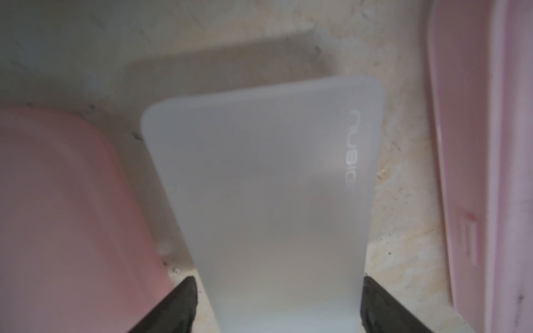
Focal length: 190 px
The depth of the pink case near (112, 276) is 3.6 inches.
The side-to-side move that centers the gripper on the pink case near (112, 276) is 3.1 inches to the left.
